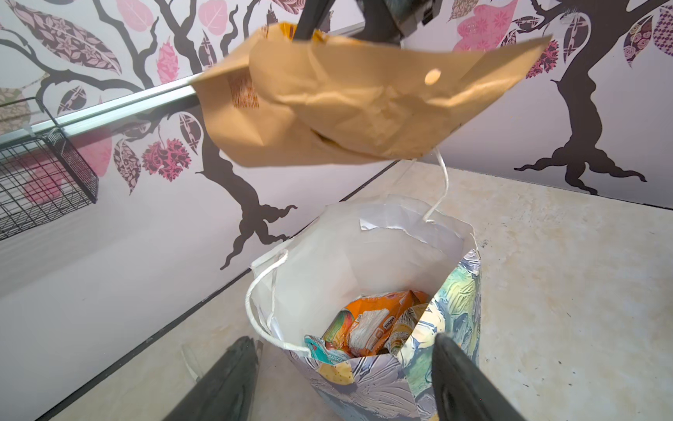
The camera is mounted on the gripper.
1. What distance separates the bag located at [366, 388] from the camera (mm)?
193 mm.
2. What distance is the spot at pixel [562, 116] from the camera at (mm)?
604 mm.
3. Check whether the distance from the camera to the snacks located at [370, 319] exceeds 200 mm.
Yes.
4. what depth is the spot at pixel [647, 221] at
Report lengths in mm.
489 mm.
5. depth of the spot at pixel [143, 174]
Report lengths in mm.
528 mm.
6. Camera-to-spot at pixel [218, 370] range (mm)?
75 mm.
7. Work out how far the spot at pixel [639, 146] is from the camera's viewpoint. Report lengths in mm.
535 mm.
